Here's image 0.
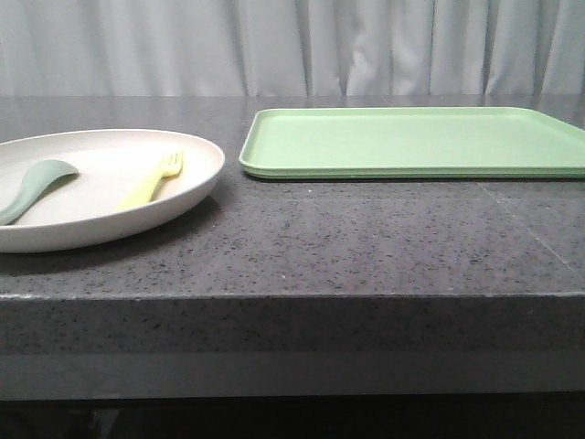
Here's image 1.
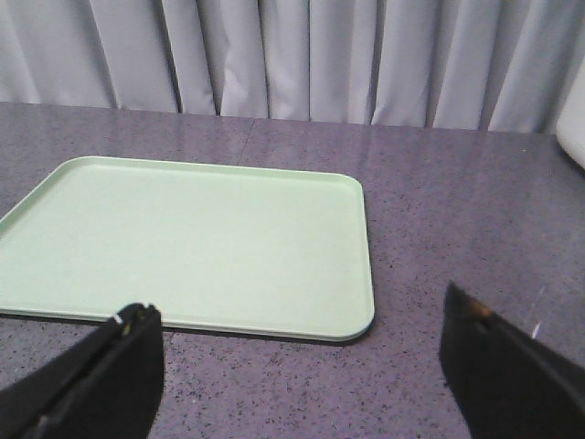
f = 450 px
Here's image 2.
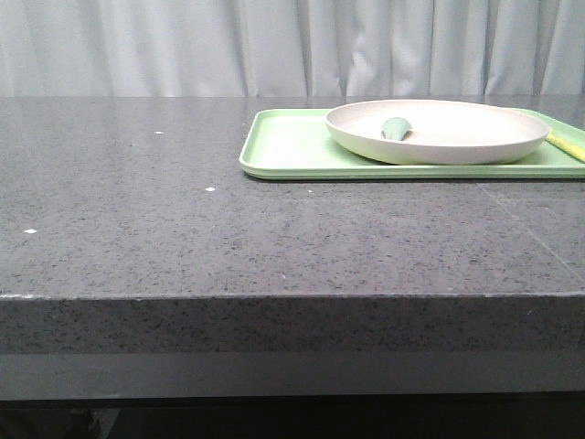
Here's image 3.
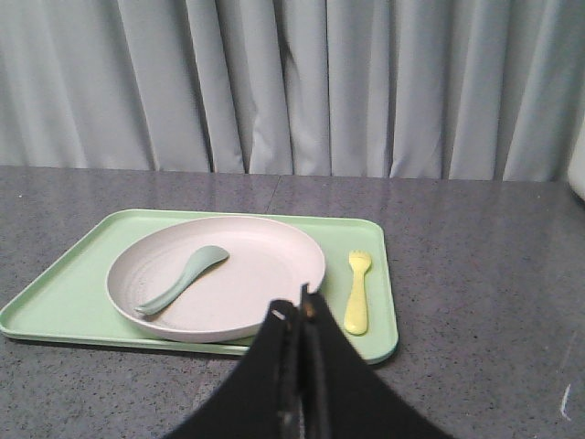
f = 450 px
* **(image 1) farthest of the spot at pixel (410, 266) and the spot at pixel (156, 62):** The spot at pixel (156, 62)
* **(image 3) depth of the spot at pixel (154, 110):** 79cm
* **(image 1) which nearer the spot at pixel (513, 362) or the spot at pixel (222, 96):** The spot at pixel (513, 362)
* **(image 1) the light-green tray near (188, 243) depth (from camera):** 46cm
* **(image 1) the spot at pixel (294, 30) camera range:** 68cm
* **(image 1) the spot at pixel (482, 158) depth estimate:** 66cm
